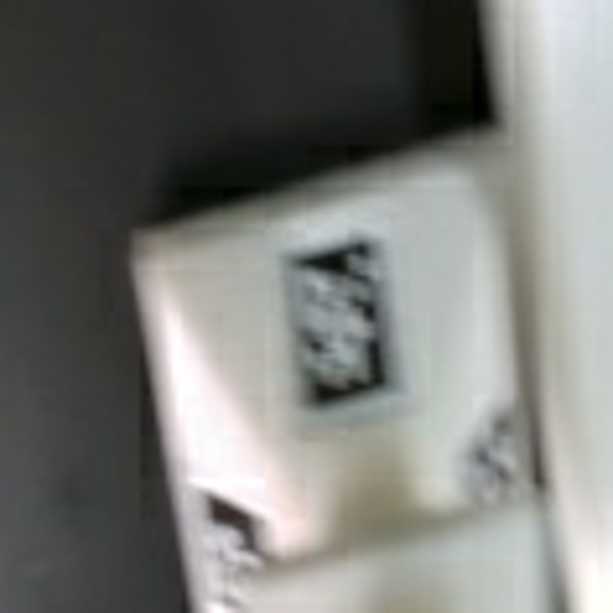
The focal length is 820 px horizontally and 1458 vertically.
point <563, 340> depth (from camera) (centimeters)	19.2
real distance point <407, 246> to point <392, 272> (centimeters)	0.5
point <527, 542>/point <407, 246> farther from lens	point <407, 246>
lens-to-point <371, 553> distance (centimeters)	16.3
